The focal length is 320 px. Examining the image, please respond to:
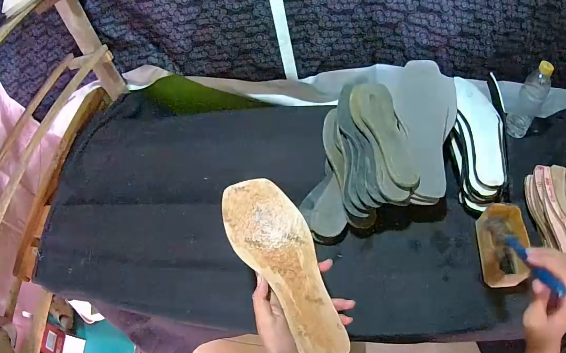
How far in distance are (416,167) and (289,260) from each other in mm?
246

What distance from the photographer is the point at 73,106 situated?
34.83 inches

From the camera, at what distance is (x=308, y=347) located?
32.1 cm

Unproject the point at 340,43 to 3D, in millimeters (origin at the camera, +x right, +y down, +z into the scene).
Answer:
(133, -334, 748)

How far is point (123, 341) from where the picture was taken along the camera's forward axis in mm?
739

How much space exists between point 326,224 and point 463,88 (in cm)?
40.5

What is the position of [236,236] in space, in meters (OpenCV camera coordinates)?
(-0.054, 0.069, 0.367)

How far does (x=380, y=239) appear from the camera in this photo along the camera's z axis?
493 mm

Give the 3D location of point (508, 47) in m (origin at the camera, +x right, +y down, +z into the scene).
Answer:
(0.545, -0.346, 0.617)

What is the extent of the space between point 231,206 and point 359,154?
8.40 inches

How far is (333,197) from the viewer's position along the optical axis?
20.59 inches

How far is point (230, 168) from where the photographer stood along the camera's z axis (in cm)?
66.5

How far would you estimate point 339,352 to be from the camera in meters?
0.32

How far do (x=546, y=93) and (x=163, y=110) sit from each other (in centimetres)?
92.2

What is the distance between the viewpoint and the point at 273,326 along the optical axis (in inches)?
12.37

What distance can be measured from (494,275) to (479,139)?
24.0 centimetres

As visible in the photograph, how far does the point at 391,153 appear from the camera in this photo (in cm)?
46.8
